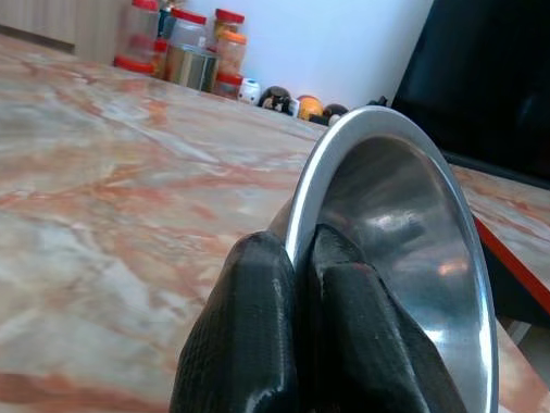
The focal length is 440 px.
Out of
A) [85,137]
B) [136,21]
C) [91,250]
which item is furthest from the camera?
[136,21]

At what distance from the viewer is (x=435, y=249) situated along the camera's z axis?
0.177m

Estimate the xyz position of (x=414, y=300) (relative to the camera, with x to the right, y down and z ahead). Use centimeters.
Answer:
(5.6, 3.8, 17.7)

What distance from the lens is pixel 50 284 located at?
0.249 meters

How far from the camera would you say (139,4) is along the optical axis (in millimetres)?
1100

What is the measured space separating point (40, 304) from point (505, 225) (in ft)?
1.957

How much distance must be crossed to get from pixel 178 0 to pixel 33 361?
55.31 inches

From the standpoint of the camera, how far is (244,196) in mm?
442

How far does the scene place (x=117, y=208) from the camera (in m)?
0.350

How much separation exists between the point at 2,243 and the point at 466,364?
0.878ft

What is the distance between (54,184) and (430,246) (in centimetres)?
30.4

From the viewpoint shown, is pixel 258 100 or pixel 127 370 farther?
pixel 258 100

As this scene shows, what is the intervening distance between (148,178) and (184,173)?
0.156ft

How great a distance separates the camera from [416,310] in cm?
17.6

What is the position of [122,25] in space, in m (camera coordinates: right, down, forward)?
(-0.400, -0.472, 1.136)

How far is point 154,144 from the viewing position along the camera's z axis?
1.662 ft

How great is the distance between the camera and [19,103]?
0.501 m

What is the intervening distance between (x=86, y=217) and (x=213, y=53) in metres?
1.012

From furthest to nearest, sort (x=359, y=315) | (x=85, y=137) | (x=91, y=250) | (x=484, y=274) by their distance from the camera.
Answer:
1. (x=85, y=137)
2. (x=91, y=250)
3. (x=484, y=274)
4. (x=359, y=315)

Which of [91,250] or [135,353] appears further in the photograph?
[91,250]

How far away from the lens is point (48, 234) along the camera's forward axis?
29.1 centimetres

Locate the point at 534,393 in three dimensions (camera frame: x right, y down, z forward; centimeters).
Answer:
(17.0, 12.4, 29.1)

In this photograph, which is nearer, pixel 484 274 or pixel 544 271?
pixel 484 274
